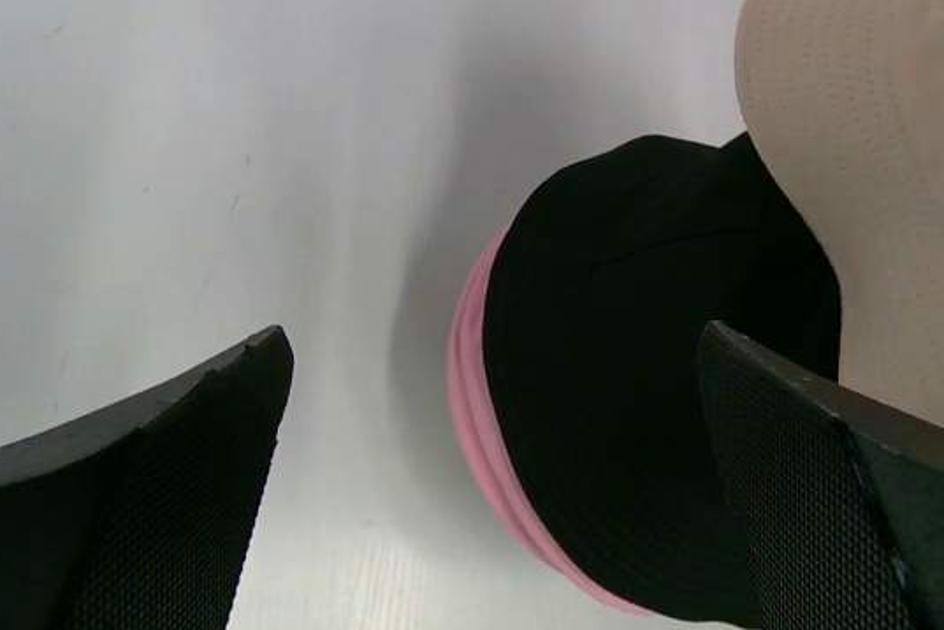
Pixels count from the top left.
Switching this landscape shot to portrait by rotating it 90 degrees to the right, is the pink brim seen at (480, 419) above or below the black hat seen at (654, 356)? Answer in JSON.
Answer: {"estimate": "above"}
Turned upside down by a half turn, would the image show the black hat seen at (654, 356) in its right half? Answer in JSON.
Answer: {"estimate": "no"}
